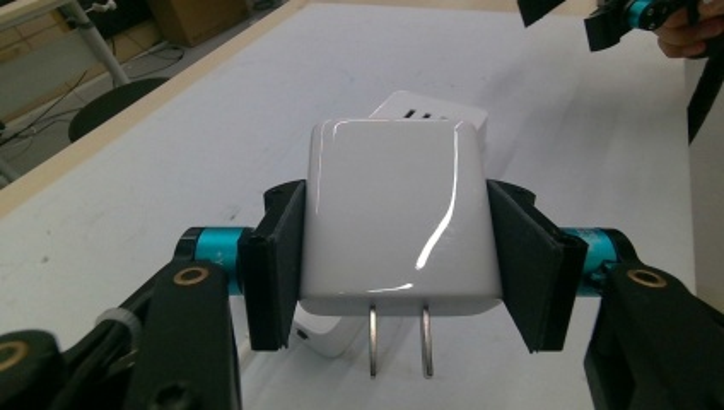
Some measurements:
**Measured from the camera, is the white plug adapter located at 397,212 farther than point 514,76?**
no

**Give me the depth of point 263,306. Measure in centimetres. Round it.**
8 centimetres

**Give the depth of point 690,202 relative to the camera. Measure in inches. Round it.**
10 inches

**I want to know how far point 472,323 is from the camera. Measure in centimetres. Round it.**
21 centimetres

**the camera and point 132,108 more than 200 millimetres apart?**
yes

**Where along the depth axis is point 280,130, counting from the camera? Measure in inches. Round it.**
14 inches

